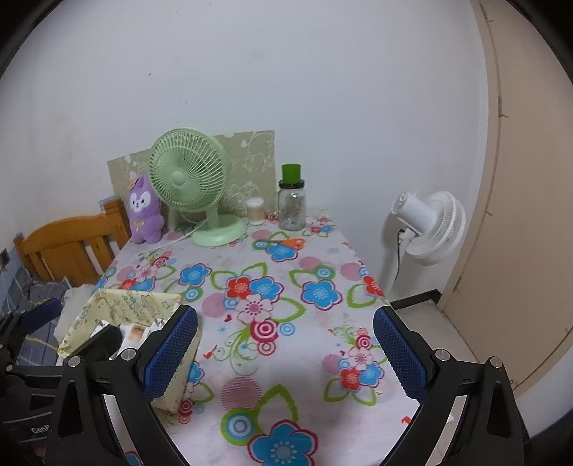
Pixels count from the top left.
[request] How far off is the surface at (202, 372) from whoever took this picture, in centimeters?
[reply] 28.1 centimeters.
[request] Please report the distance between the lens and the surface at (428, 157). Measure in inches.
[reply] 28.2 inches.
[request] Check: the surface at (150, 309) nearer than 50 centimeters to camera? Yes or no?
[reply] Yes.
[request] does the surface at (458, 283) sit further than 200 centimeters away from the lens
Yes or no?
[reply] No.
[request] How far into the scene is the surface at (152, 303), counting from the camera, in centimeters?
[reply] 29.6 centimeters.
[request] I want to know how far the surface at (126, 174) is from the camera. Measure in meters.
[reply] 0.588 meters.
